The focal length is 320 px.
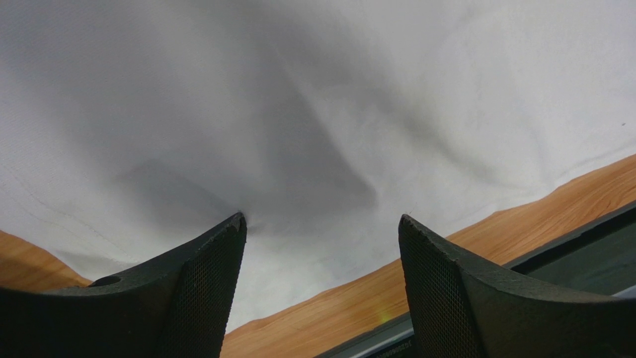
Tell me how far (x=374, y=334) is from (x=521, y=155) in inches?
7.04

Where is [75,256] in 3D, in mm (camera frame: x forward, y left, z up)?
(145, 113, -34)

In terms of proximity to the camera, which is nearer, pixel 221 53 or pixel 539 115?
pixel 221 53

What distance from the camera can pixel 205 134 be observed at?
0.402 feet

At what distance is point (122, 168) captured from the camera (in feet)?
0.41

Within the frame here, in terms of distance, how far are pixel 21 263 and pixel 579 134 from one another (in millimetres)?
276

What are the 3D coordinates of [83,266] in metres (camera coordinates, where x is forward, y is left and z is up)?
(0.150, 0.112, -0.040)

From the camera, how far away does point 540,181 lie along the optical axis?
0.19 meters

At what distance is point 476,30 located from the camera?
0.393ft

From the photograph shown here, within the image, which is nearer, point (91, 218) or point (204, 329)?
point (204, 329)

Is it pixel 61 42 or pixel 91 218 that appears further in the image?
pixel 91 218

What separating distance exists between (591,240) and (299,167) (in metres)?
0.24

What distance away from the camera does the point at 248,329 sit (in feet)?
0.71

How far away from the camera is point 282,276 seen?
7.38 inches

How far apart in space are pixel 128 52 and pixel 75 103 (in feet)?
0.09

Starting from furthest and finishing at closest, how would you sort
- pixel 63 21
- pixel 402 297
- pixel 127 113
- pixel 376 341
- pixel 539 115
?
pixel 376 341 → pixel 402 297 → pixel 539 115 → pixel 127 113 → pixel 63 21

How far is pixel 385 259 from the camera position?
0.20 meters

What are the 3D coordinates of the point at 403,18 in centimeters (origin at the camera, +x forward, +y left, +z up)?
(11.2, -2.8, 5.7)

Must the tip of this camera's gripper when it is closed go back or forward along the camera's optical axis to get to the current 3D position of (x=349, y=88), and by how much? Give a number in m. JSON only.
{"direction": "back", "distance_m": 0.026}

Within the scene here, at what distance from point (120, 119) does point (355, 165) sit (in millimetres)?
94

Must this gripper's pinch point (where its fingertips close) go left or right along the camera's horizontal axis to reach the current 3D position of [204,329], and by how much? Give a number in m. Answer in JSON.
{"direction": "left", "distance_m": 0.036}

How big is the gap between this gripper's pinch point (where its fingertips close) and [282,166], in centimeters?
3.2

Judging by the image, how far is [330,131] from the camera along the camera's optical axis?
134mm

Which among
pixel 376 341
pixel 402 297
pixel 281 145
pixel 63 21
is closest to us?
pixel 63 21

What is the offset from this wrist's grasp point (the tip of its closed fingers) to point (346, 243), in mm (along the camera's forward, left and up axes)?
(32, -14, -16)

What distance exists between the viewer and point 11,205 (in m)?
0.12

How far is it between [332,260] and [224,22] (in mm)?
135
